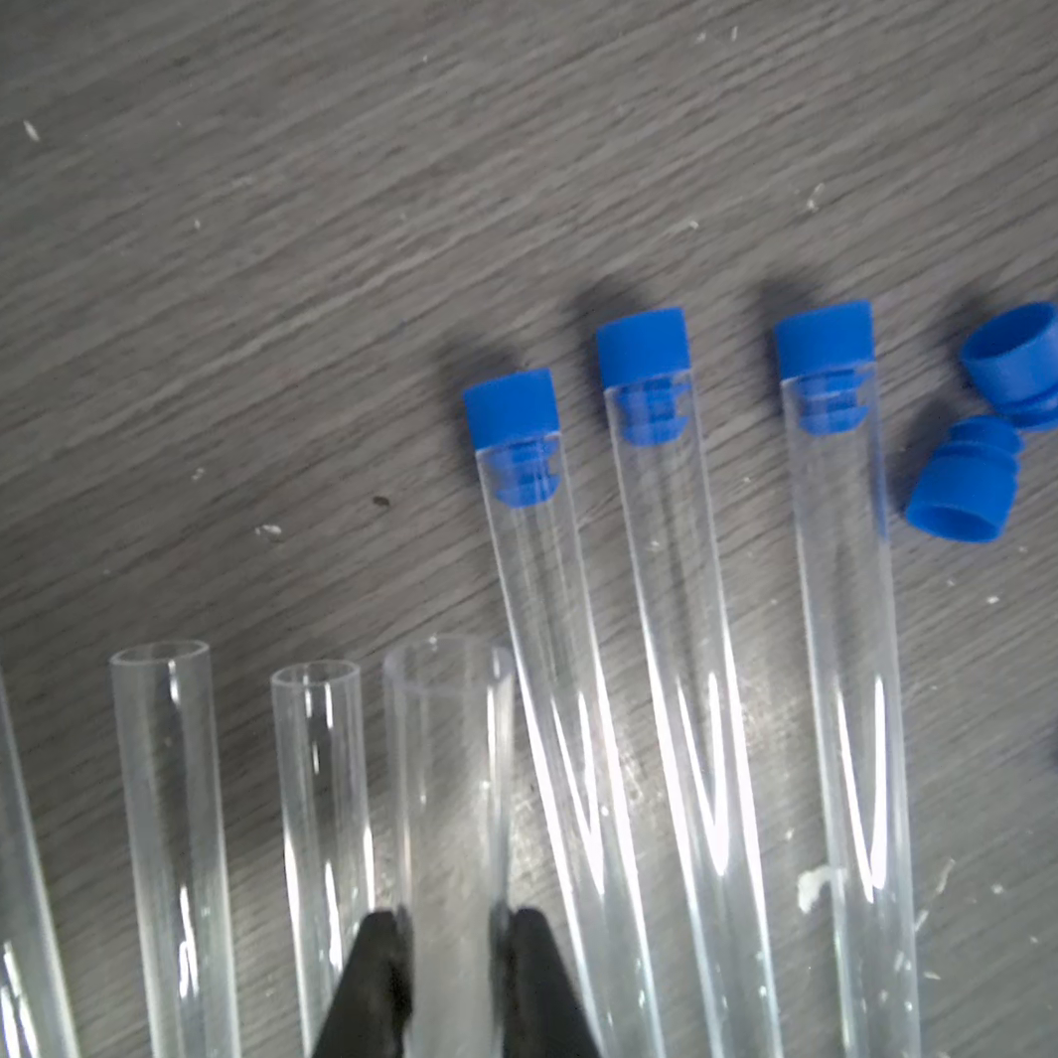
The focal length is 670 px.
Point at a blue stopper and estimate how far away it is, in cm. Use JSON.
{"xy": [1022, 350], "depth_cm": 12.0}
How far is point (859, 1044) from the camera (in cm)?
14.7
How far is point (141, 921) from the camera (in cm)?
12.3
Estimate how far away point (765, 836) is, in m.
0.139
